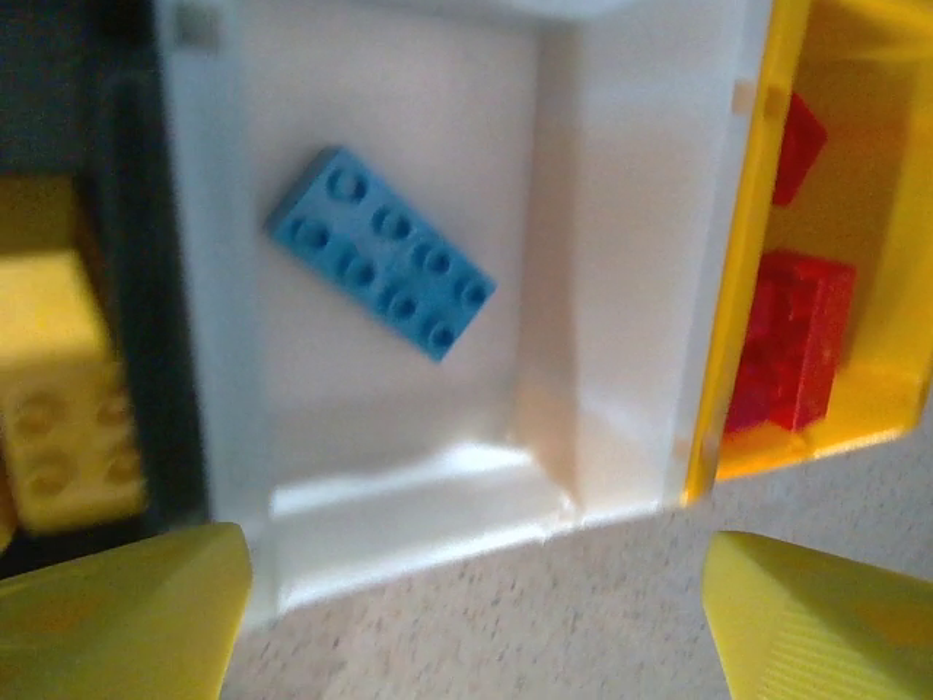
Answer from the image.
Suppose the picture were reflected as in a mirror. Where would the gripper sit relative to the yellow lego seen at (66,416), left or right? left
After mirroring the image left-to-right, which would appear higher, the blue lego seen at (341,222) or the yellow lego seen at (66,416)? the blue lego
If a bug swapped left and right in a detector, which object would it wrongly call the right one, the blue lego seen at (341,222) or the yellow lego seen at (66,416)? the yellow lego
